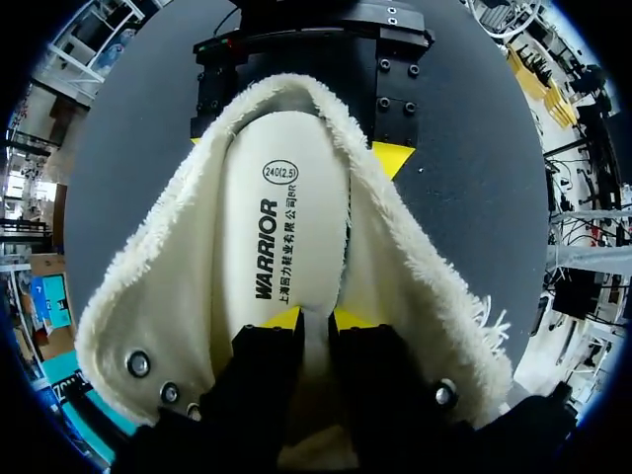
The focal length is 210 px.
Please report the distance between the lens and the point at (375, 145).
8.6 centimeters.

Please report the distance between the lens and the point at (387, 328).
7.7 centimeters.

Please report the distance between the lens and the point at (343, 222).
9.9 centimeters.

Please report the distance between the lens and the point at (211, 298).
9.4 centimeters.

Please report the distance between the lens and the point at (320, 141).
9.5 centimeters.

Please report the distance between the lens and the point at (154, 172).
12.9 centimeters.

